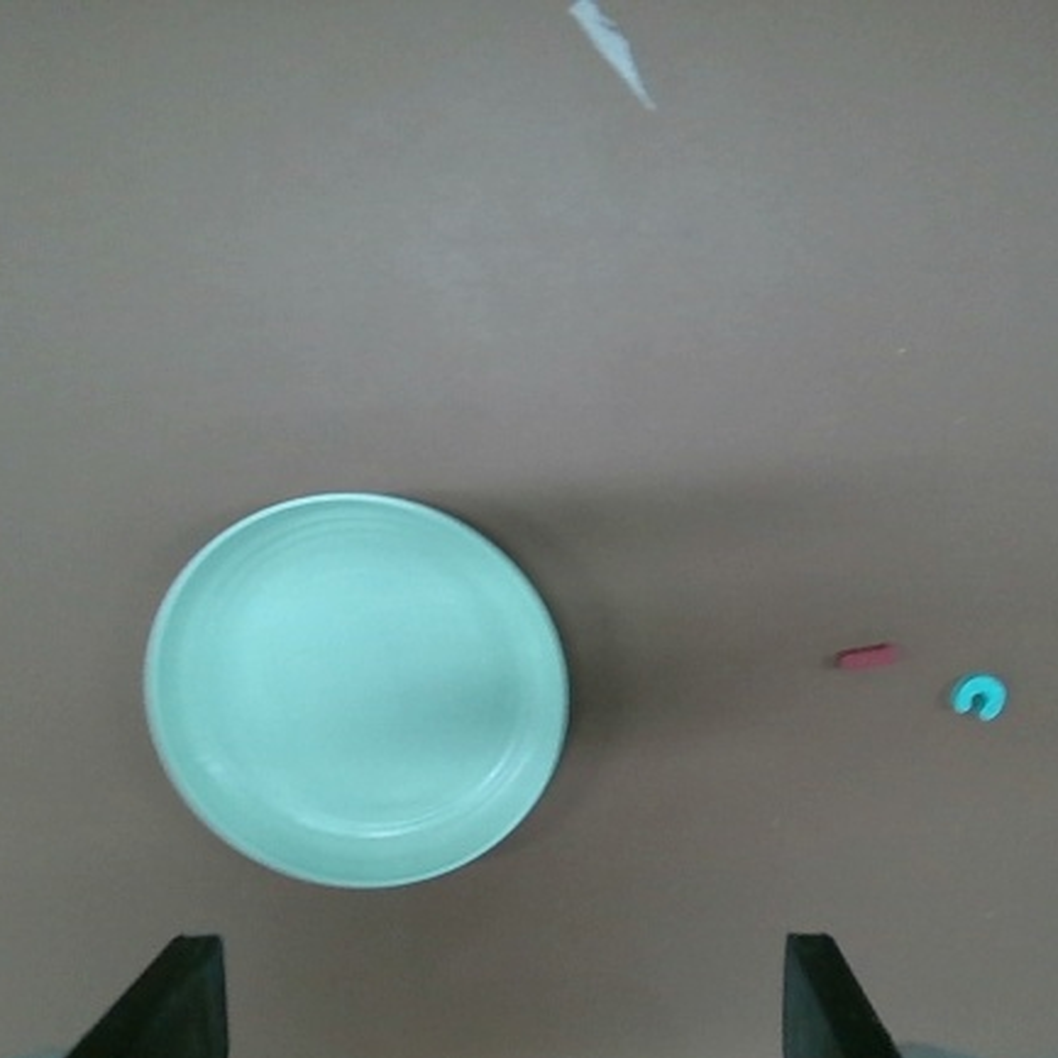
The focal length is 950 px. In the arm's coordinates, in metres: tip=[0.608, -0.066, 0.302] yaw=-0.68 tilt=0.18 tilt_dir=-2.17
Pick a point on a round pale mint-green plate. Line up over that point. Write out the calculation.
Round pale mint-green plate: at (355, 665)
Where the gripper would land: (536, 556)
Gap right in the picture ≈ -0.090 m
Gap up in the picture ≈ -0.051 m
Picture right, in the arm's axes = (cos(yaw), sin(yaw)) = (cos(-0.68), sin(-0.68)) = (0.778, -0.629)
Picture up, in the arm's axes = (-sin(yaw), cos(yaw)) = (0.629, 0.778)
Move = gap right · picture right + gap up · picture up = -0.090 · (0.778, -0.629) + (-0.051) · (0.629, 0.778) = (-0.102, 0.017) m
Target = tip + move = (0.608, -0.066) + (-0.102, 0.017) = (0.506, -0.049) m
Distance to move = √((-0.102)² + 0.017²) = 0.103 m
Lined up already (within 0.02 m)? 0.103 ≥ 0.02, so no
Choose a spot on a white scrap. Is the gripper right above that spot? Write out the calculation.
White scrap: at (612, 42)
Where the gripper would land: (536, 556)
Gap right in the picture ≈ 0.039 m
Gap up in the picture ≈ 0.227 m
Picture right, in the arm's axes = (cos(yaw), sin(yaw)) = (cos(-0.68), sin(-0.68)) = (0.778, -0.629)
Picture up, in the arm's axes = (-sin(yaw), cos(yaw)) = (0.629, 0.778)
Move = gap right · picture right + gap up · picture up = 0.039 · (0.778, -0.629) + 0.227 · (0.629, 0.778) = (0.173, 0.152) m
Target = tip + move = (0.608, -0.066) + (0.173, 0.152) = (0.781, 0.086) m
Distance to move = √(0.173² + 0.152²) = 0.230 m
Lined up (within 0.02 m)? 0.230 ≥ 0.02, so no
